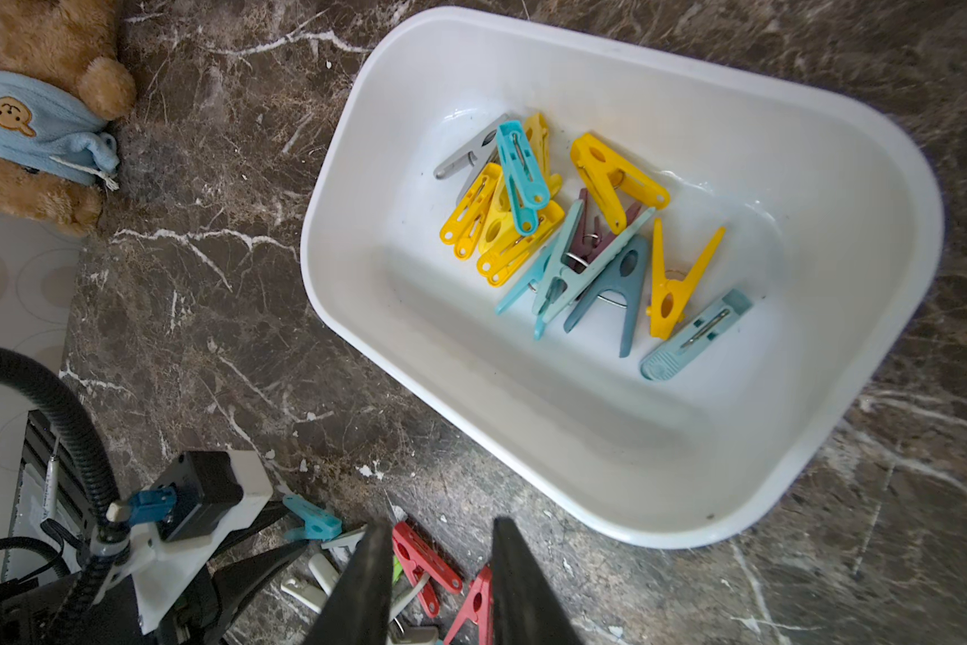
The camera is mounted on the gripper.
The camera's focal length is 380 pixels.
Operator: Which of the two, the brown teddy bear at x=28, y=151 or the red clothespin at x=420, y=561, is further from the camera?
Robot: the brown teddy bear
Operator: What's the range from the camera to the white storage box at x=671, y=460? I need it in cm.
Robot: ~18.4 cm
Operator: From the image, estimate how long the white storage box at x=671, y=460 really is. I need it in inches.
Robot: ~9.6 in
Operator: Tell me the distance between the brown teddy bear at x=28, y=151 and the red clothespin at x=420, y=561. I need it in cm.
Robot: ~53.8 cm
